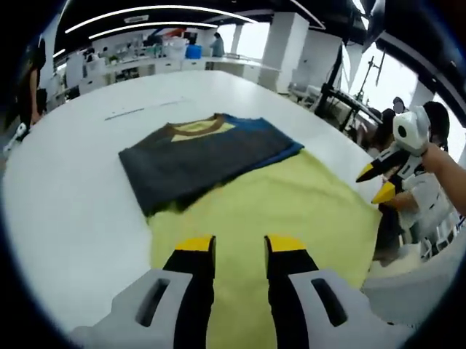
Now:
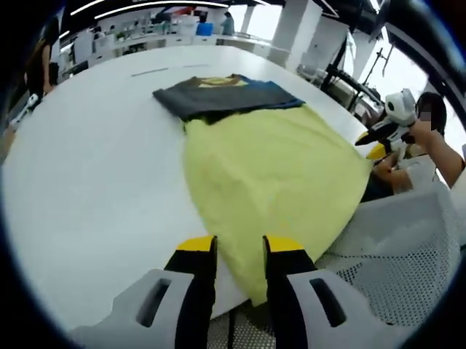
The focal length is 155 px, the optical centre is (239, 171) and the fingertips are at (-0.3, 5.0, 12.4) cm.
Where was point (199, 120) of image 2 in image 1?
[166, 211]
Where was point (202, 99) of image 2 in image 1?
[173, 167]
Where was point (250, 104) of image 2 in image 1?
[235, 167]
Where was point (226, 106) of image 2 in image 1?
[203, 180]
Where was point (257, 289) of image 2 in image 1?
out of view
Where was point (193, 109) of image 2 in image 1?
[159, 194]
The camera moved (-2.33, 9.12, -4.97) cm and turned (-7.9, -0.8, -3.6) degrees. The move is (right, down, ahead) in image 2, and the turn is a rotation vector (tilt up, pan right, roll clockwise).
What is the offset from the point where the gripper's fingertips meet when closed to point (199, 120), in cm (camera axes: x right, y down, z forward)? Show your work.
Match in image 1: (166, 211)
Lens distortion: too large to triangulate
Depth ≈ 21.3 cm
Right of the camera ≈ -5.8 cm
Down from the camera ≈ -7.5 cm
Offset = (right, down, depth) - fingertips = (-5.8, -7.5, 21.3) - (-0.3, 5.0, 12.4) = (-5.5, -12.5, 8.9) cm
Between the fingers? no
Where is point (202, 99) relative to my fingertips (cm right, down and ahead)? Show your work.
Match in image 1: (173, 167)
Lens distortion: too large to triangulate
Depth ≈ 25.8 cm
Right of the camera ≈ -6.9 cm
Down from the camera ≈ -13.4 cm
Offset = (right, down, depth) - fingertips = (-6.9, -13.4, 25.8) - (-0.3, 5.0, 12.4) = (-6.6, -18.4, 13.4) cm
Between the fingers? no
